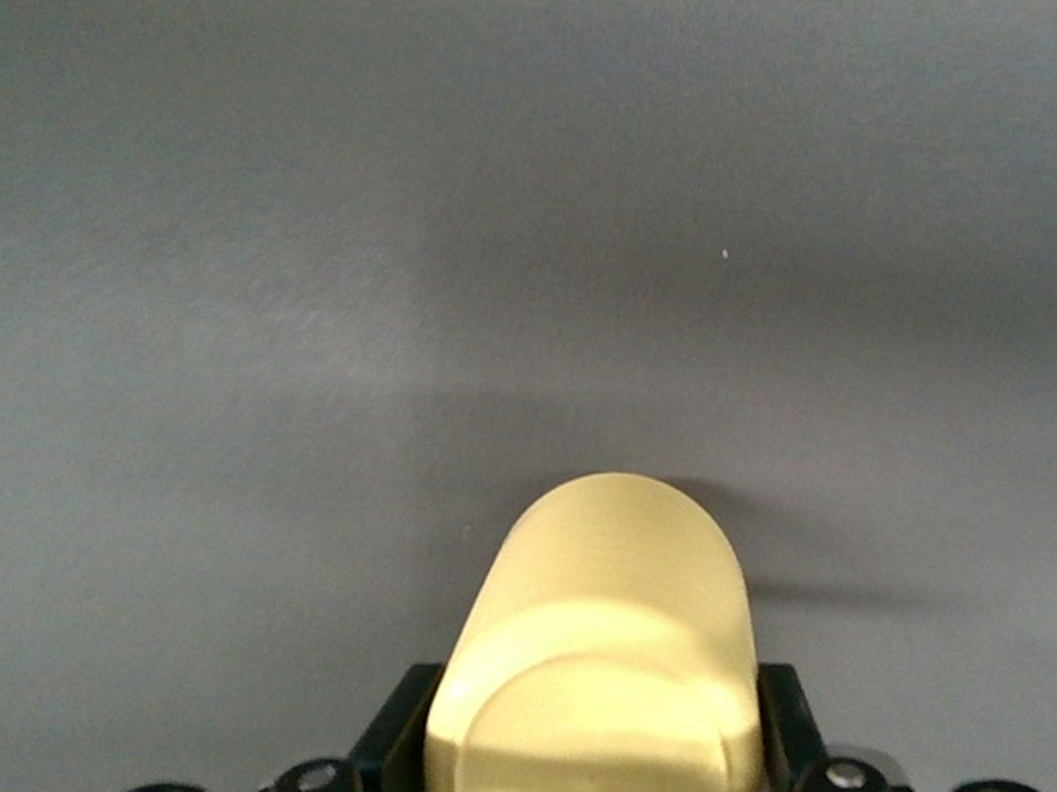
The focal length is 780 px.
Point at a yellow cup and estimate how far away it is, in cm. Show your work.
Pixel: (594, 734)
Endpoints: (436, 695), (755, 695)
Size in the image = 755 - 436 = 319 px
True size ~ 5.2 cm
Distance from the camera = focal length * true size / size in the image = 780 * 5.2 / 319 = 12.7 cm
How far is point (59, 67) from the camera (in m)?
0.226
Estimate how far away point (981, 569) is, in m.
0.230
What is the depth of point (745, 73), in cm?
21.7
